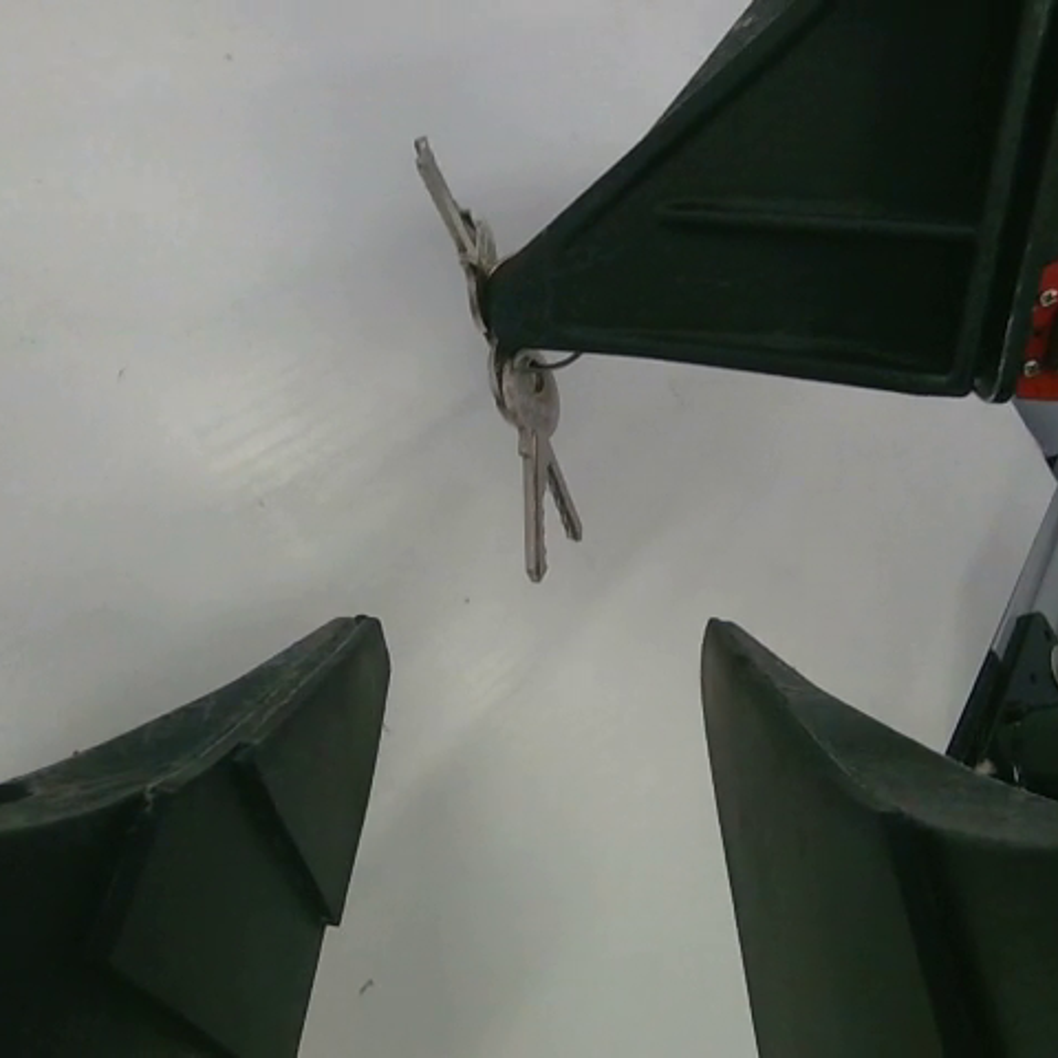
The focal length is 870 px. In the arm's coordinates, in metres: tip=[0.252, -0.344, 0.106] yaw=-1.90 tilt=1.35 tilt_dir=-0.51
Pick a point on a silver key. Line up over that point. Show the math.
Silver key: at (530, 406)
Where the gripper would land: (317, 717)
Error right in the image: about -0.006 m, after correcting for the viewing angle (in raw pixels, the point is right of the landing spot)
Error up in the image: about 0.041 m
Image right, in the arm's axes = (cos(yaw), sin(yaw)) = (cos(-1.90), sin(-1.90)) = (-0.323, -0.946)
Image up, in the arm's axes = (-sin(yaw), cos(yaw)) = (0.946, -0.323)
Move = error right * image right + error up * image up = -0.006 * (-0.323, -0.946) + 0.041 * (0.946, -0.323) = (0.041, -0.008) m
Target = tip + move = (0.252, -0.344) + (0.041, -0.008) = (0.293, -0.352) m
Distance to move = sqrt(0.041^2 + (-0.008)^2) = 0.042 m
Already lined up (within 0.02 m)? 0.042 >= 0.02, so no
